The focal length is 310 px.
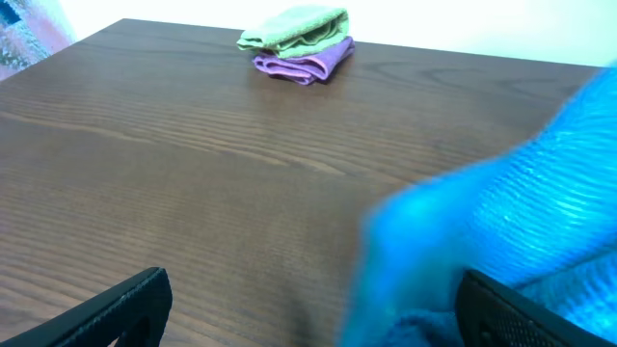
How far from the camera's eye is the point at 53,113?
0.40 metres

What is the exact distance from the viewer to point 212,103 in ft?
1.38

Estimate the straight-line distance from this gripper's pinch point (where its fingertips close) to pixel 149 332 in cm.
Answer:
4.5

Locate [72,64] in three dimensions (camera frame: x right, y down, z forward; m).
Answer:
(-0.383, -0.177, 0.497)

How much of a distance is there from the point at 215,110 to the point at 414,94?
0.27m

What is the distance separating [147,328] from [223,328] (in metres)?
0.15

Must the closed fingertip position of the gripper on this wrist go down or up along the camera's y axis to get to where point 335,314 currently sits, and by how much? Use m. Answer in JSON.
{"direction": "down", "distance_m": 0.067}

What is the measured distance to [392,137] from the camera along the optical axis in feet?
1.22

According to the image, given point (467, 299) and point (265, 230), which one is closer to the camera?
point (467, 299)

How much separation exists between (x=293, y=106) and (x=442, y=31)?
33.1 cm

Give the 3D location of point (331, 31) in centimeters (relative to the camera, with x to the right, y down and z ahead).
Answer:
(3.1, -21.5, 47.0)

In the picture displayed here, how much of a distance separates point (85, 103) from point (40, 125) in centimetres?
5.8

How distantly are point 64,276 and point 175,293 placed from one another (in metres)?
0.09

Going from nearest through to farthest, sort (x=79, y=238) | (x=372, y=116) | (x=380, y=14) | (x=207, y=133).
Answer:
(x=79, y=238)
(x=207, y=133)
(x=372, y=116)
(x=380, y=14)

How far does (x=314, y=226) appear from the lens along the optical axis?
0.916 feet

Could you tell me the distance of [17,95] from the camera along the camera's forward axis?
0.43 meters

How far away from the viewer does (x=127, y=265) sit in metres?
0.25

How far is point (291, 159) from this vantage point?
34.2 cm

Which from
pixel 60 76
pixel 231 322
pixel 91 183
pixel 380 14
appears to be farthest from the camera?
pixel 380 14

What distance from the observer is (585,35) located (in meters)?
0.51

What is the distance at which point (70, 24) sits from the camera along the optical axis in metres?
0.73

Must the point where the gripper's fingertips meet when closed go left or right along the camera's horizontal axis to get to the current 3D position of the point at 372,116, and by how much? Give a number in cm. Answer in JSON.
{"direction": "right", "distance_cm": 8.0}

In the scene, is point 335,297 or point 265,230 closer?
point 335,297

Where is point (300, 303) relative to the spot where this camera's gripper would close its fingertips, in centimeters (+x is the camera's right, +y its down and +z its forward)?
(-0.7, 6.1, 13.5)

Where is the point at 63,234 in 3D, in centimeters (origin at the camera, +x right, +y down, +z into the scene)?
(-21.6, 5.3, 27.0)

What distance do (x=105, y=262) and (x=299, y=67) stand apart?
327mm

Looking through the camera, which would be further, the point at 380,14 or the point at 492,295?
the point at 380,14
